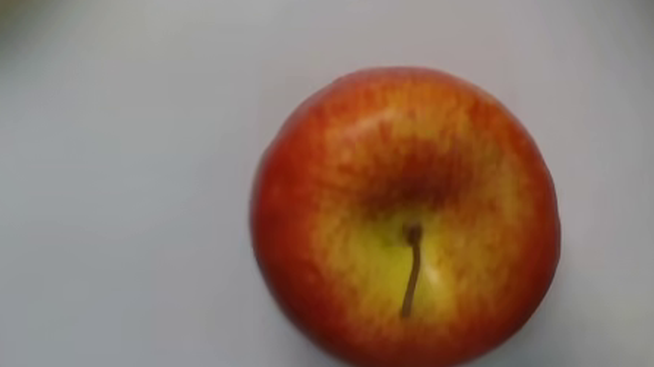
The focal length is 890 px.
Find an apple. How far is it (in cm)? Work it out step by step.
Position in the image: (404, 214)
Endpoints: (335, 81), (473, 358)
Size in the image = √((473 − 335)² + (358 − 81)²) = 309 px
Physical size ≈ 7.5 cm
Depth = focal length × physical size ÷ size in the image = 890 × 7.5 ÷ 309 = 21.6 cm
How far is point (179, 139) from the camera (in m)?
0.281
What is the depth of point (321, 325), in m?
0.209
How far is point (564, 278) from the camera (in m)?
0.277
